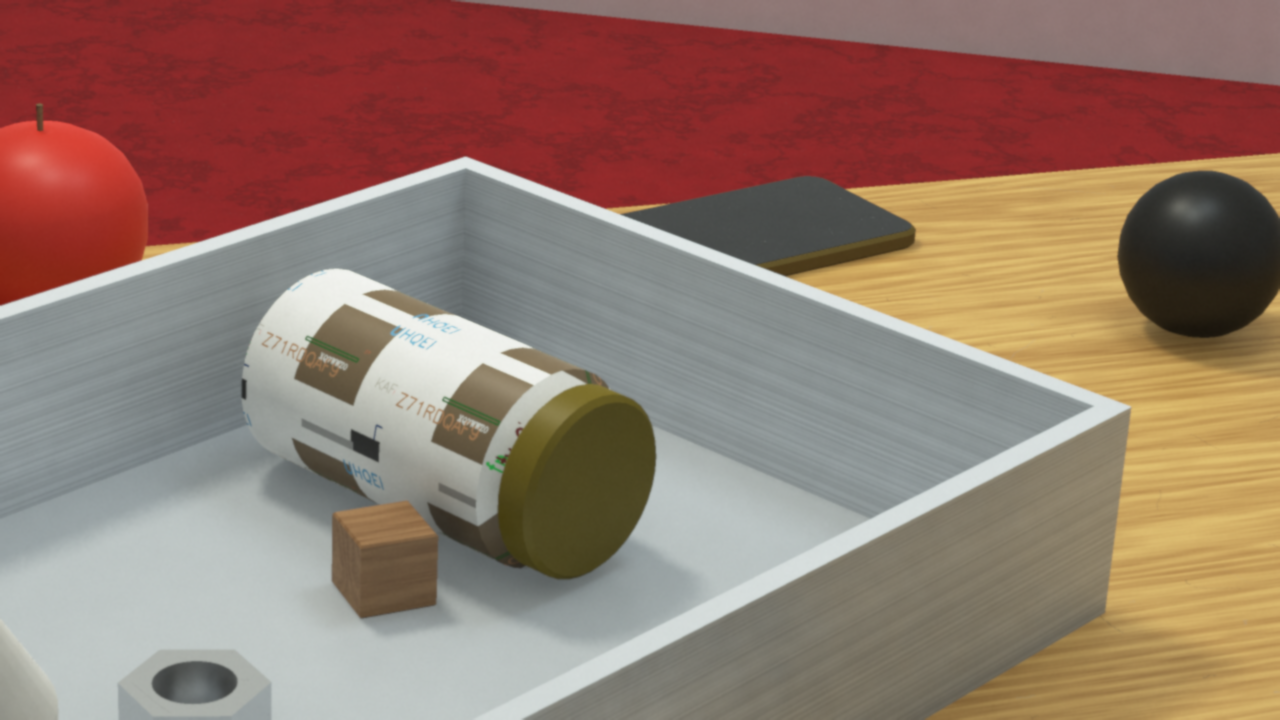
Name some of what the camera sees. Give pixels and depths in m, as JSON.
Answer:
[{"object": "cube", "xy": [384, 559], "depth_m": 0.961}, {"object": "jar", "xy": [449, 423], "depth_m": 0.977}]

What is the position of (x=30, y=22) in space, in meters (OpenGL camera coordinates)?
(-0.905, 0.501, -4.509)

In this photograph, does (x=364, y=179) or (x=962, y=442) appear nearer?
(x=962, y=442)

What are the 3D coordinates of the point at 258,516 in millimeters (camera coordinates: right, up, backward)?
(-129, -53, -1027)

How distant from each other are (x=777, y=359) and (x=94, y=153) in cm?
28.2

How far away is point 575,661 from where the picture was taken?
949 millimetres

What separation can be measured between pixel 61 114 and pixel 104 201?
308.0 centimetres

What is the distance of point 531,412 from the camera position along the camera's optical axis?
97.0cm

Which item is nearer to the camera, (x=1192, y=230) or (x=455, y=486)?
(x=455, y=486)

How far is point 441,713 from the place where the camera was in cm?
91.6

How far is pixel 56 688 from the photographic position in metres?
0.918

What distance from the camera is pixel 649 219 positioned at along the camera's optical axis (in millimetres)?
1283

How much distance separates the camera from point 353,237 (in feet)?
3.621

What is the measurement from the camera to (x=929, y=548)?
90.3 cm

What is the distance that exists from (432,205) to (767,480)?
16.9 centimetres

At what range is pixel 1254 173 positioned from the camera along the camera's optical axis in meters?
1.397

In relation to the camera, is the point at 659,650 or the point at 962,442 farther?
the point at 962,442

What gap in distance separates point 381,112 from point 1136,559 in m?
3.258
